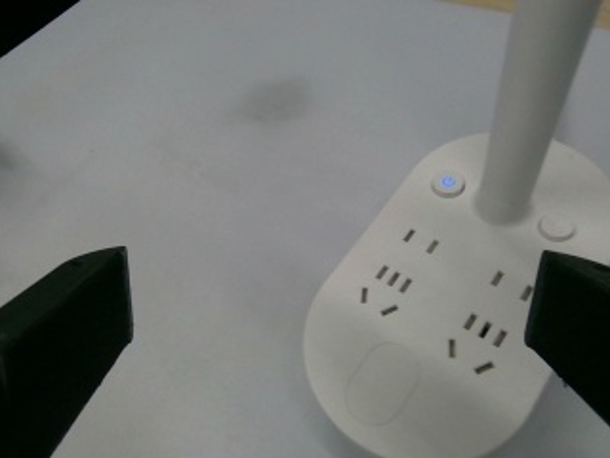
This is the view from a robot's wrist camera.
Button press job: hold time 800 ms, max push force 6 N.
> Tell me the distance between the camera and the lit blue button at pixel (448, 182). Tell me briefly.
Around 8.5 inches.
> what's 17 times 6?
102
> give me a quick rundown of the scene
A white power strip with rounded ends sits on a pale grey surface, with slotted sockets on top and a thick white post rising from it. Two round buttons sit either side of the post, one lit blue and one plain white. Dark gripper fingers come in from the left and right edges, and the surface has a few darker smudges.
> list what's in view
Power strip with a post, two buttons, gripper fingers, pale tabletop
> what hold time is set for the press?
800 ms
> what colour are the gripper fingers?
Black
